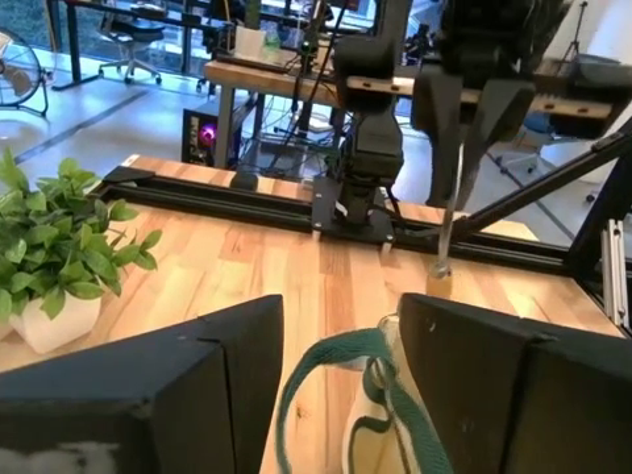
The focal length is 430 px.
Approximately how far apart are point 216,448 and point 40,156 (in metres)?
3.16

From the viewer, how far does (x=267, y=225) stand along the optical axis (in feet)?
2.10

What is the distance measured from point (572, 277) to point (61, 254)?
27.45 inches

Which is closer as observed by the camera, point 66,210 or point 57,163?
point 66,210

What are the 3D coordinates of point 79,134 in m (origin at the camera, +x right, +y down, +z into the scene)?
(-1.703, -0.734, 3.018)

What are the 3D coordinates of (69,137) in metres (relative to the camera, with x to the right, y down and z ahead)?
(-1.748, -0.703, 2.961)

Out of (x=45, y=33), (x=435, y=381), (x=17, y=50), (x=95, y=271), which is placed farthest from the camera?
(x=45, y=33)

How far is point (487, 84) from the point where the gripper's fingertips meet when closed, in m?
0.22

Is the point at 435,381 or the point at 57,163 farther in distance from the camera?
the point at 57,163

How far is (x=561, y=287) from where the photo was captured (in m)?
0.64

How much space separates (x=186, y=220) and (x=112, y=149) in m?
2.67

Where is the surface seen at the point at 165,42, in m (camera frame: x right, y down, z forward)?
(-1.460, -1.877, 4.082)

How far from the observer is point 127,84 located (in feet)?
14.27

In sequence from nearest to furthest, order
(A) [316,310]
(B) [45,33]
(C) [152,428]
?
(C) [152,428]
(A) [316,310]
(B) [45,33]

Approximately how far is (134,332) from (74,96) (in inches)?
161.90

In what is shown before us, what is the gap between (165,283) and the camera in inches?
18.88

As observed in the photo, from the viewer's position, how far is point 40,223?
30.2 centimetres

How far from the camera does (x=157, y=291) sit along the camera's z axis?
0.47 m

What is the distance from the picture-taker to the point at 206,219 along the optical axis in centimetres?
62.6

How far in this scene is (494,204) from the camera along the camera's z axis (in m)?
0.64

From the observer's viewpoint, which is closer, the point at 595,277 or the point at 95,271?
the point at 95,271

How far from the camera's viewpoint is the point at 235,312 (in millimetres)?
85

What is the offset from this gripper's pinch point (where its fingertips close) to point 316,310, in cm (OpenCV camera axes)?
(-0.7, 6.4, 38.2)

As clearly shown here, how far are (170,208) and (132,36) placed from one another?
12.965 ft

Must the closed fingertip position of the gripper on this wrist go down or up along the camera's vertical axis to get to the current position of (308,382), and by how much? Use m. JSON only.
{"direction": "down", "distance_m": 0.115}

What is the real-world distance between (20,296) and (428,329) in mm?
315

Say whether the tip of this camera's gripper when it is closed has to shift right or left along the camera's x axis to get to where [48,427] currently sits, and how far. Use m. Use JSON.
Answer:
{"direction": "left", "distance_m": 0.029}
